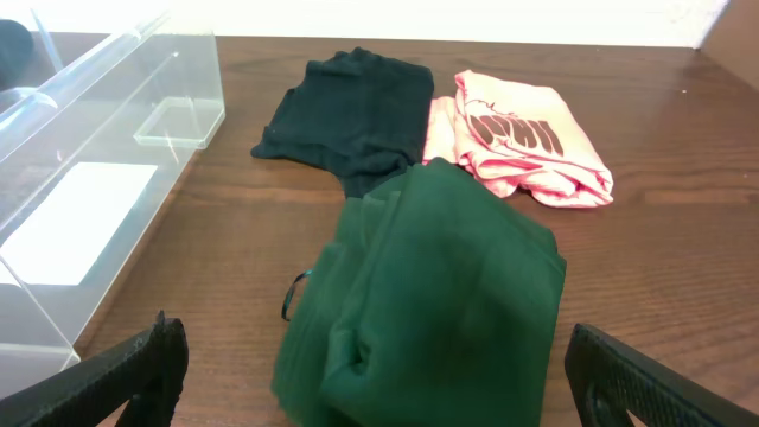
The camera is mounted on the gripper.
Q: After going 52 centimetres forward, am I still short of the black garment at pixel (346, 128)? Return a boolean.
A: False
Q: Say whether the pink garment at pixel (504, 131) is left of the gripper. Return a boolean.
A: False
Q: By how much, and which way, is the black garment at pixel (346, 128) off to the side of the gripper, in cm? Write numbers in words.
A: Left: three centimetres.
Q: How far must I push the gripper forward so the fingertips line up with the green garment at pixel (415, 349), in cm? Write numbers in words.
A: Six centimetres.
Q: How far ahead, along the approach direction, is the pink garment at pixel (504, 131) from the gripper fingers, in cm? Write numbers in words.
A: Twenty-five centimetres.
Q: hand lined up w/ the green garment at pixel (415, 349) to within 3 centimetres? Return a boolean.
A: False
